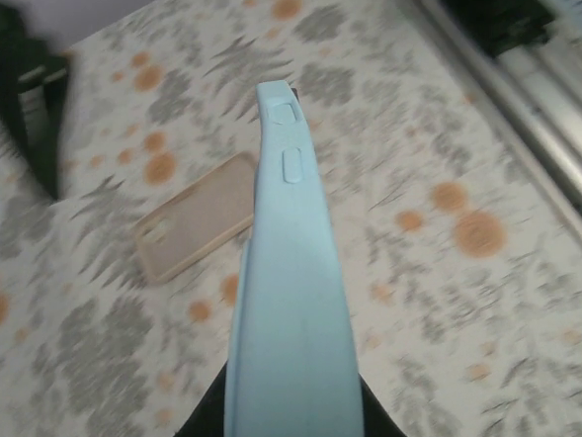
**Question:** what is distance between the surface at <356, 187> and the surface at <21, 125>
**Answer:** 27.7 cm

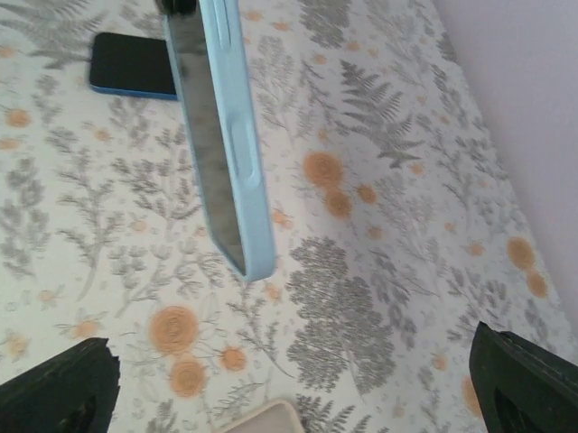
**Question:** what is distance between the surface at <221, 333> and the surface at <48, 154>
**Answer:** 22.0 cm

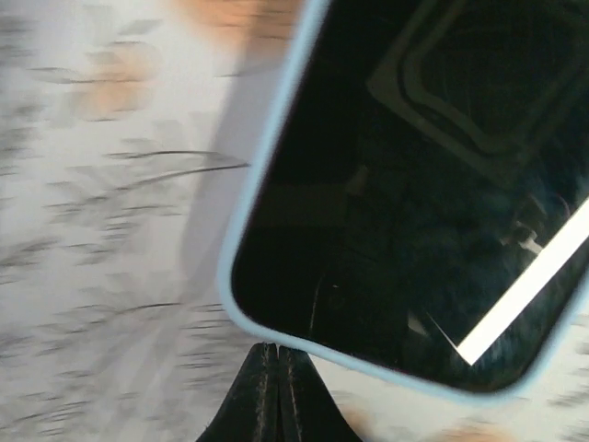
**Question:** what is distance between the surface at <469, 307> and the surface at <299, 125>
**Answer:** 6.0 cm

